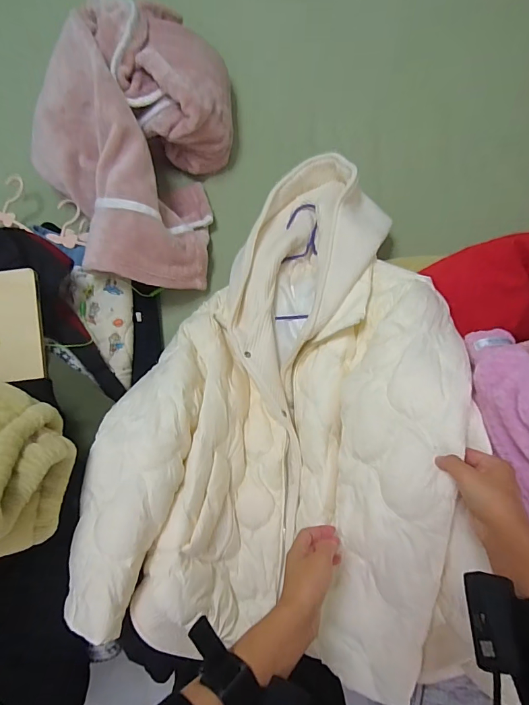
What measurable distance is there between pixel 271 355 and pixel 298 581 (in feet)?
1.11

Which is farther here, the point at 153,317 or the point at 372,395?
the point at 153,317

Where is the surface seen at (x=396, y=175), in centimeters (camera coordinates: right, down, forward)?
(24.0, -32.0, 77.6)

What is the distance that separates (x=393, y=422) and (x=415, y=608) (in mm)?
217

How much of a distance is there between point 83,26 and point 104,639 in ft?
2.98

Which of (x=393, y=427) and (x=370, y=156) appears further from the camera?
(x=370, y=156)

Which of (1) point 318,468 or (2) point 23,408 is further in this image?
(1) point 318,468

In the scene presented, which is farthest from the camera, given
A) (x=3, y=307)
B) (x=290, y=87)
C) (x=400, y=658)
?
(x=290, y=87)

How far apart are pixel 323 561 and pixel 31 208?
2.813ft

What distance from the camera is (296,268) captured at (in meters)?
0.69

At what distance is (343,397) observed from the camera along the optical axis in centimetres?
56.1

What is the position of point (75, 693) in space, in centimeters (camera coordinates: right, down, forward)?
(-31.5, 56.9, 57.5)

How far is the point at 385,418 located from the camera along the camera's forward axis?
19.53 inches

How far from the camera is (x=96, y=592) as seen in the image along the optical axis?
45.2 cm

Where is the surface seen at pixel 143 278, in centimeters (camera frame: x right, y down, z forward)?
(-19.9, -11.7, 63.6)

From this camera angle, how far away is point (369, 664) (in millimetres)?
456

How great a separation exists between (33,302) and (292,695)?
1.895 feet

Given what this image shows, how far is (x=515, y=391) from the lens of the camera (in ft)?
1.40

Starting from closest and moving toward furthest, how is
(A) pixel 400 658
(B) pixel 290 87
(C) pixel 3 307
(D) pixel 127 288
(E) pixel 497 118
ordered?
(A) pixel 400 658, (C) pixel 3 307, (D) pixel 127 288, (E) pixel 497 118, (B) pixel 290 87

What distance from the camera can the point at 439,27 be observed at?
77.7cm

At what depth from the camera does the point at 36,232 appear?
0.72 m

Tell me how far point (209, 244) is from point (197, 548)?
534 mm

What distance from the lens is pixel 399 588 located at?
44.8 centimetres
